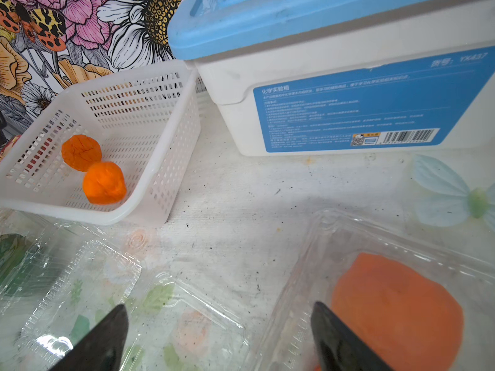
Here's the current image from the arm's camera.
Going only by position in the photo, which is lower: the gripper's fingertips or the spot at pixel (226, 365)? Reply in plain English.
The spot at pixel (226, 365) is lower in the photo.
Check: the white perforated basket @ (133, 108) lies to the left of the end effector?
Yes
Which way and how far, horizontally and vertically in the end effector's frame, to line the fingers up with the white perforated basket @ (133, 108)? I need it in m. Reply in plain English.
The in-plane displacement from the gripper axis to the white perforated basket @ (133, 108) amounts to 0.179 meters to the left and 0.041 meters up.
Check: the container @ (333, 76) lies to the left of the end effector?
No
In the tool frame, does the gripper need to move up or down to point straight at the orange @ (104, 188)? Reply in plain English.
For pointing at the orange @ (104, 188), the required vertical shift in the gripper's frame is down.
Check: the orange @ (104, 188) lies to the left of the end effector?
Yes
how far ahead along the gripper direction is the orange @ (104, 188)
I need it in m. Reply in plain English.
To be level with the orange @ (104, 188), the gripper must still advance 0.229 meters.
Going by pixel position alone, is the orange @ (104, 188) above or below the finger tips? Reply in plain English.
In the photo, the orange @ (104, 188) is above the finger tips.
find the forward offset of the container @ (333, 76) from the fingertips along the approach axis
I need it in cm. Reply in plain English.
Only counting the approach direction, the container @ (333, 76) is forward of the fingertip plane by 15.3 centimeters.
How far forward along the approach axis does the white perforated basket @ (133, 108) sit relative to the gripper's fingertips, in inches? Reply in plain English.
Measured along the approach axis, the fingertips are short of the white perforated basket @ (133, 108) by 15.6 inches.
